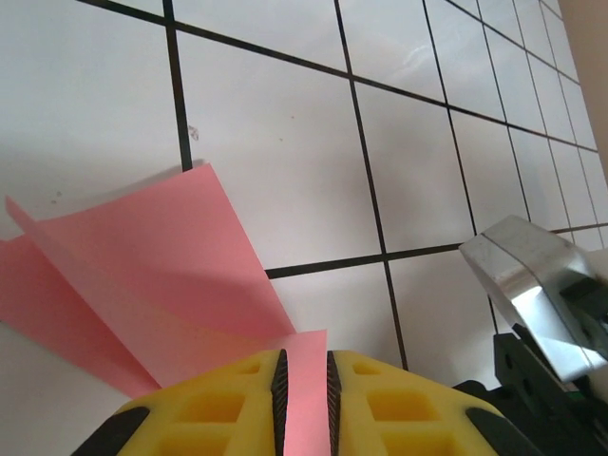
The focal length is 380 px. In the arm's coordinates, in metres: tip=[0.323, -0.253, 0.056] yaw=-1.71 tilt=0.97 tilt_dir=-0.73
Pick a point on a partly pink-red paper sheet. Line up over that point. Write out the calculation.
Partly pink-red paper sheet: pixel (157, 263)
Going straight down, the gripper lands at: (220, 359)
Gap right in the image: about -0.026 m
Gap up in the image: about 0.031 m
Image right, in the arm's axes = (cos(yaw), sin(yaw)) = (cos(-1.71), sin(-1.71)) = (-0.139, -0.990)
Image up, in the arm's axes = (-sin(yaw), cos(yaw)) = (0.990, -0.139)
Move = gap right * image right + gap up * image up = -0.026 * (-0.139, -0.990) + 0.031 * (0.990, -0.139) = (0.034, 0.021) m
New position = tip + move = (0.323, -0.253) + (0.034, 0.021) = (0.357, -0.232) m
Distance to move = sqrt(0.034^2 + 0.021^2) = 0.040 m
Lined up already (within 0.02 m)? 0.040 >= 0.02, so no
